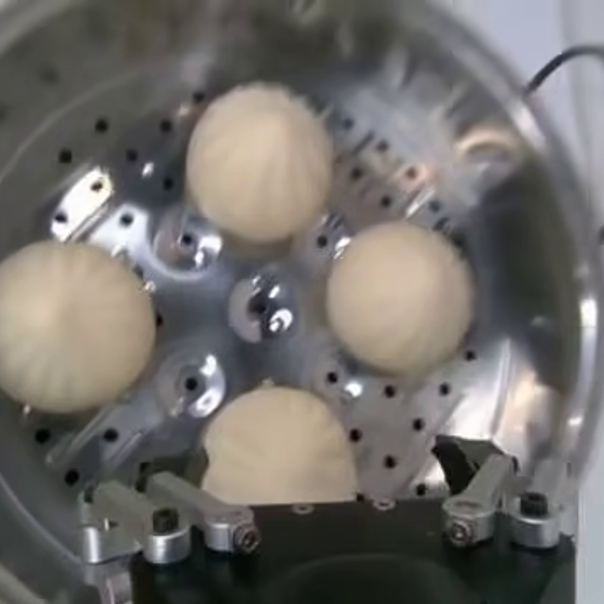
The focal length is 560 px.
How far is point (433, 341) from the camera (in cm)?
25.8
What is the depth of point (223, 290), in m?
0.281
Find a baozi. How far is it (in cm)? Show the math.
Location: (276, 446)
Opposite edges: (205, 444), (349, 444)
Span in pixels = 349 - 205 = 144 px
Actual span ~ 6.7 cm
Distance = focal length * actual span / span in pixels = 560 * 6.7 / 144 = 26.1 cm
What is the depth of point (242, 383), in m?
0.276
